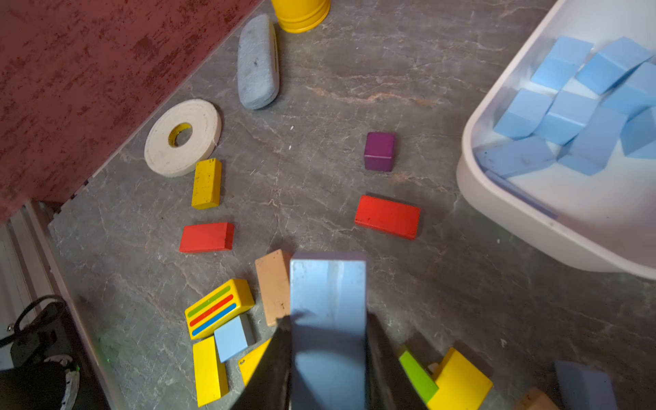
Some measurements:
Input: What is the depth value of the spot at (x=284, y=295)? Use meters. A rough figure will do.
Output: Approx. 0.21 m.
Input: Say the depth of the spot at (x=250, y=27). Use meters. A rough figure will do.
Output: Approx. 0.36 m.
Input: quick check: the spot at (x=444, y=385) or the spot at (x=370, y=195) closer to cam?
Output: The spot at (x=444, y=385).
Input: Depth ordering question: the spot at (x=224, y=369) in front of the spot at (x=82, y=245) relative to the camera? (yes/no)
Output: Yes.
